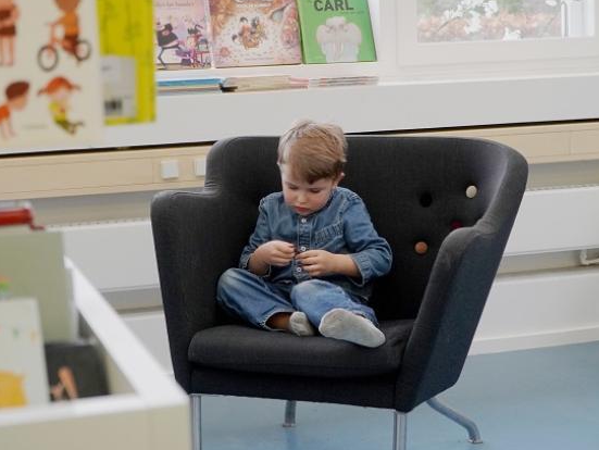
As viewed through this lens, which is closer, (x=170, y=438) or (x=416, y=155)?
(x=170, y=438)

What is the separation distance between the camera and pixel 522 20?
4.00 metres

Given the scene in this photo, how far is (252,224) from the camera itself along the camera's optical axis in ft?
9.26

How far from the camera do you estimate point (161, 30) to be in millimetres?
3677

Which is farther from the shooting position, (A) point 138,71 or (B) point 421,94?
(B) point 421,94

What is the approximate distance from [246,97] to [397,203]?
2.71 ft

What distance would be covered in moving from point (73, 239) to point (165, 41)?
744mm

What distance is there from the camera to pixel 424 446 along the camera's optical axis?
2.90 metres

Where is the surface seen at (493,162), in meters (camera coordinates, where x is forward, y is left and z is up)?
(2.64, -0.44, 0.14)

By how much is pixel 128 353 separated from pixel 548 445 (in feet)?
6.45

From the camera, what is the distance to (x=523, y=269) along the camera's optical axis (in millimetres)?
3892

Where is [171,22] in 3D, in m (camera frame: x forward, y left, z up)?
(3.68, 0.41, 0.65)

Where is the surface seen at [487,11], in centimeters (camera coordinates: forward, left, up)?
(395, -65, 73)

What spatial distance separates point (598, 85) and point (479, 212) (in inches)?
50.6

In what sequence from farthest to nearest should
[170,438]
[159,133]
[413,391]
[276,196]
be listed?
[159,133] → [276,196] → [413,391] → [170,438]

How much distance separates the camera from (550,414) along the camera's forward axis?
310cm

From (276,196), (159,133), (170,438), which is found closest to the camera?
(170,438)

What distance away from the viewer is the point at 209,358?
246 cm

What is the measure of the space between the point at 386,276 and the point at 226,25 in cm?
128

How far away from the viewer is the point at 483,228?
238 centimetres

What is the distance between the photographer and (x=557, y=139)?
371 centimetres

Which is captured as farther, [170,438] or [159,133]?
[159,133]

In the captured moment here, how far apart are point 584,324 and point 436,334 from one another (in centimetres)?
168
